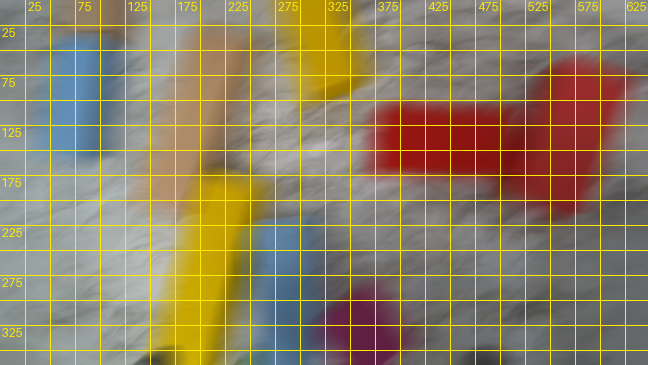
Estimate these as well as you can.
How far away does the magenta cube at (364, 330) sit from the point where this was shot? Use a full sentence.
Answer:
Measured from the camera, the magenta cube at (364, 330) is 0.133 meters away.
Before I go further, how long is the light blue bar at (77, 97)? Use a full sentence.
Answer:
The overall length of the light blue bar at (77, 97) works out to 0.063 meters.
